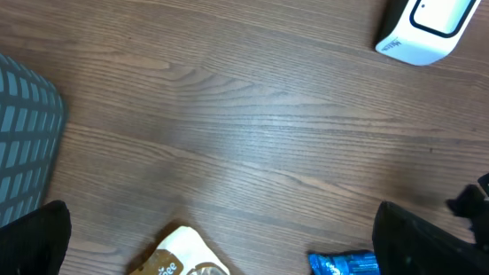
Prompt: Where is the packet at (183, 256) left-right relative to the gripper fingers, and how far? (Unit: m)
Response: 0.047 m left, more or less.

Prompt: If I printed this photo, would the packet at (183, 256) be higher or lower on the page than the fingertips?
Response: In the photo, the packet at (183, 256) appears lower than the fingertips.

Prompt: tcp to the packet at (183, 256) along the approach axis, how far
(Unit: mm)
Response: 201 mm from the fingertips.

